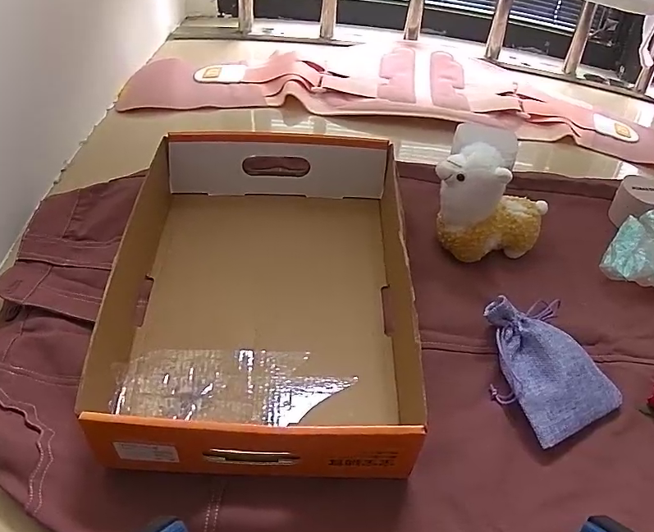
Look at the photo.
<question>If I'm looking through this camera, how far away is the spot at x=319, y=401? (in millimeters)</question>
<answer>459 millimeters.</answer>
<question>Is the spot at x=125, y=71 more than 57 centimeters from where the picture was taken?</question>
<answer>Yes.</answer>
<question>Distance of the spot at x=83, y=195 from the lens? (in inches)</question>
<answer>24.1 inches.</answer>
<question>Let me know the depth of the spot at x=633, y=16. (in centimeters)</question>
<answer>90.2 centimeters.</answer>
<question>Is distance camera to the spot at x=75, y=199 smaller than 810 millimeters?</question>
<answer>Yes.</answer>
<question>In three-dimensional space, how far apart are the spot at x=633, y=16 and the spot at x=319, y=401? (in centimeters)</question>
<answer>87.4 centimeters.</answer>
